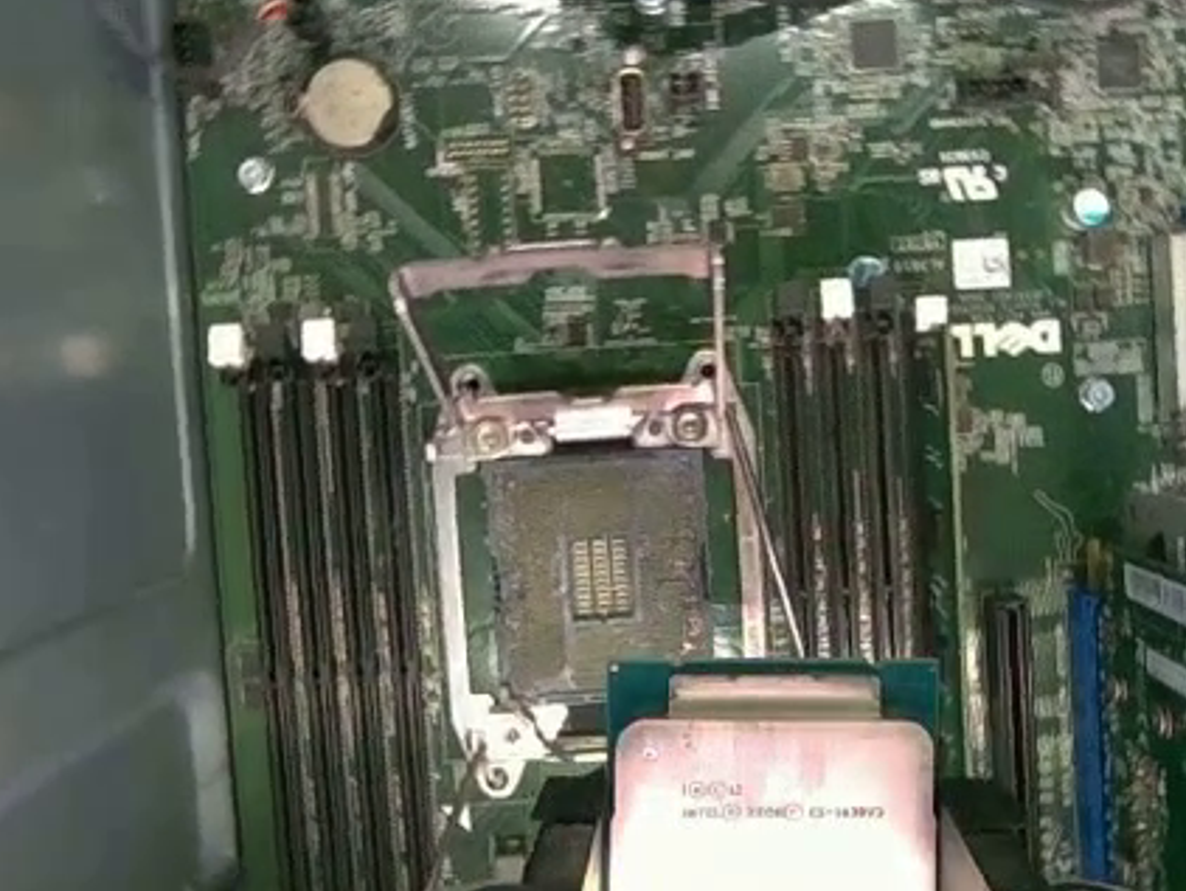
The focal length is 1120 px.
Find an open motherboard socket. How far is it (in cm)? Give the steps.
Location: (585, 577)
Edge pixels: (433, 533), (739, 492)
Apparent size = √((739 - 433)² + (533 - 492)²) = 309 px
True size ≈ 7.3 cm
Depth = focal length · true size / apparent size = 1120 · 7.3 / 309 = 26.5 cm
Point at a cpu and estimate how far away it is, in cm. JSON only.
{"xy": [771, 841], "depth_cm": 14.2}
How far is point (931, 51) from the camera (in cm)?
26.4
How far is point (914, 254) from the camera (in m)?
0.266
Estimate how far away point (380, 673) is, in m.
0.266
